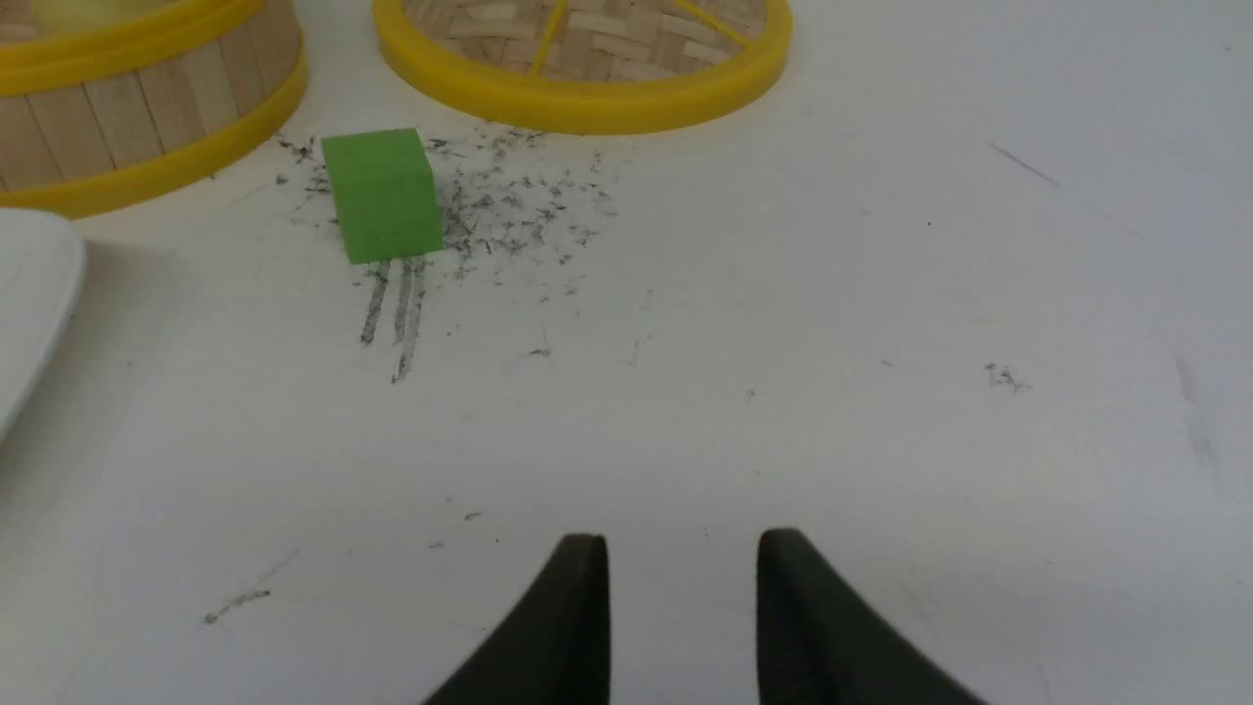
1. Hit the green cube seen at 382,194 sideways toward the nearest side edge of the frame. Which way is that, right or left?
left
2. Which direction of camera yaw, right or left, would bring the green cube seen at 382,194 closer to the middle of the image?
left
